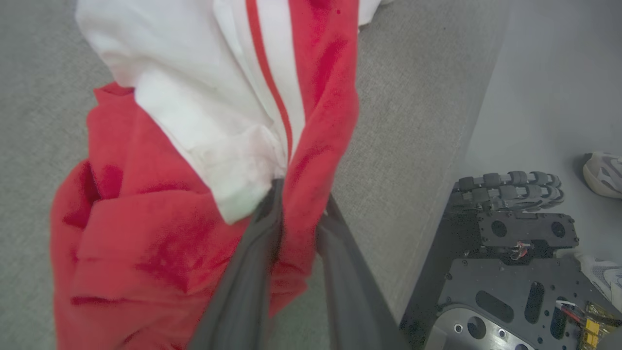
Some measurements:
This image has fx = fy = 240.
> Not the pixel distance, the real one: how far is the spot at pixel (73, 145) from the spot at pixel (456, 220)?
about 464 mm
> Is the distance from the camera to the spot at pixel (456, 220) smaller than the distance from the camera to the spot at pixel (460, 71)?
nope
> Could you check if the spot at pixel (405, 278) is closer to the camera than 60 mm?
nope
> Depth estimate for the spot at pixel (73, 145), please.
about 123 mm
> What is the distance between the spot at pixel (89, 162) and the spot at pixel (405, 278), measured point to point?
about 179 mm
